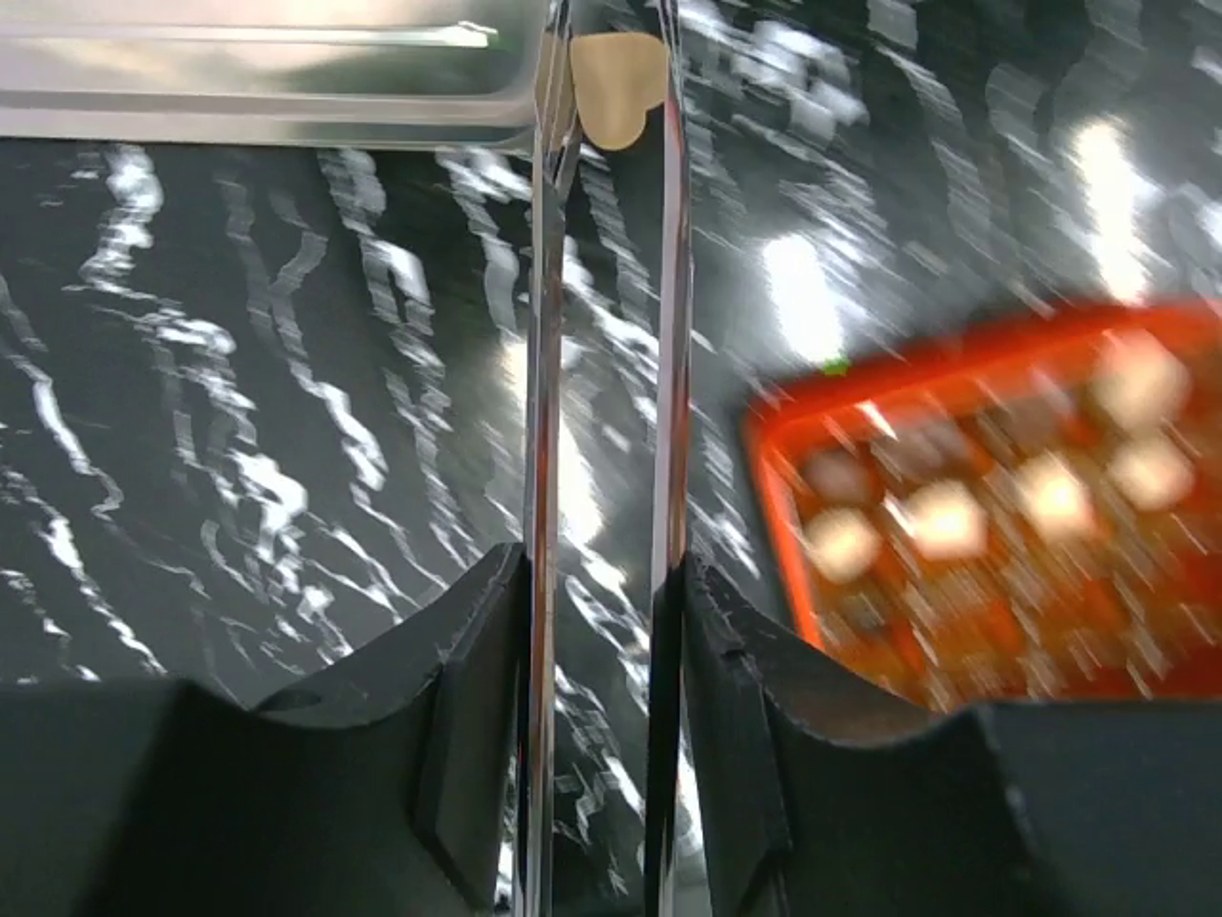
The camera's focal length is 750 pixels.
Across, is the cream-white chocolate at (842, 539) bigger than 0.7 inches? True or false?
True.
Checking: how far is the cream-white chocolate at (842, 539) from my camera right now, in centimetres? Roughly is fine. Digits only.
34
